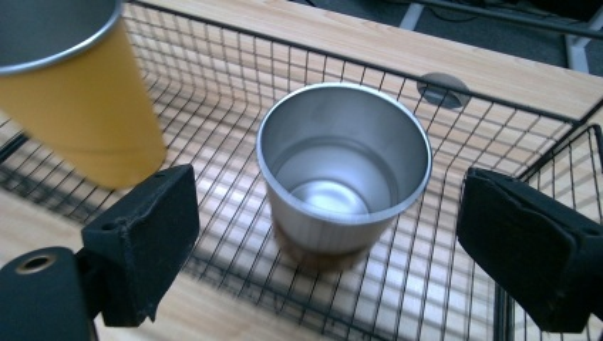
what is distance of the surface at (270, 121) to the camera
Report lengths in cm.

14.6

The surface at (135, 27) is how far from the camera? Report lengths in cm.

33.2

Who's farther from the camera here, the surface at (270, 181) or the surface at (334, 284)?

surface at (334, 284)

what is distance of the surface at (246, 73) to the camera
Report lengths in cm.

29.4

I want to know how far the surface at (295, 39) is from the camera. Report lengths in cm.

32.8

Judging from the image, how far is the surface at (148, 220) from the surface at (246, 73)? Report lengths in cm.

25.3

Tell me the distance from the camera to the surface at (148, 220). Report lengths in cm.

6.4

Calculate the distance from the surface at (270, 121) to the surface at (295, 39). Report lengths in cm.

21.6

